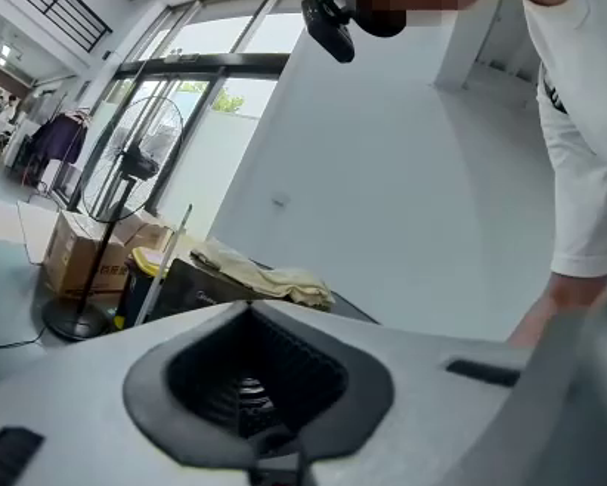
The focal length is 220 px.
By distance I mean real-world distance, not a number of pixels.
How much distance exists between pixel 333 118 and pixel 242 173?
0.742m

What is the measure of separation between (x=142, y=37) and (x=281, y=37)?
10.580 feet

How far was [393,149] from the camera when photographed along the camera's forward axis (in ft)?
4.408

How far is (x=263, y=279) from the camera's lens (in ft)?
1.750

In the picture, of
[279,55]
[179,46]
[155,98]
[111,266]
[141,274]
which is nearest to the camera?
[141,274]

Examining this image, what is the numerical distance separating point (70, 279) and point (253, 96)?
7.425 ft

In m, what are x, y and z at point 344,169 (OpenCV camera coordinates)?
(0.272, -0.451, 1.375)

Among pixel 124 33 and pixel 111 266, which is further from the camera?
pixel 124 33

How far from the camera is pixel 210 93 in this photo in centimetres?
193.0

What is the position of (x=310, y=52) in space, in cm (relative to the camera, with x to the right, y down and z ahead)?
(15.2, -156.7, 148.1)

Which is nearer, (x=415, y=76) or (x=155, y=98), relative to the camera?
(x=415, y=76)

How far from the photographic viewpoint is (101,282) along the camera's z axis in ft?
3.954

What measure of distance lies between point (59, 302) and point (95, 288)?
0.945 ft

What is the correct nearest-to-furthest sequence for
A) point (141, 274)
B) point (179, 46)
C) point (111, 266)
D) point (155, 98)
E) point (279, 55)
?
1. point (141, 274)
2. point (111, 266)
3. point (279, 55)
4. point (155, 98)
5. point (179, 46)

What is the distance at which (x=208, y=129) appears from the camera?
76.81 inches

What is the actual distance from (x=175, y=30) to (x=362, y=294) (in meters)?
4.607

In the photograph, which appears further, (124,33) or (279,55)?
(124,33)

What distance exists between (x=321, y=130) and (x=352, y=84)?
45.9 centimetres

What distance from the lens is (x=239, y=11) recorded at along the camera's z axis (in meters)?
2.144

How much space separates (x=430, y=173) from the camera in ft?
4.279

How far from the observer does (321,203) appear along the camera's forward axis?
1.381 metres

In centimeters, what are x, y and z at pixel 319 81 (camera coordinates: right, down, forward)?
(18.3, -119.8, 144.7)

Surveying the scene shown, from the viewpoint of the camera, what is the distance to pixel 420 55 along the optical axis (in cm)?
135.1
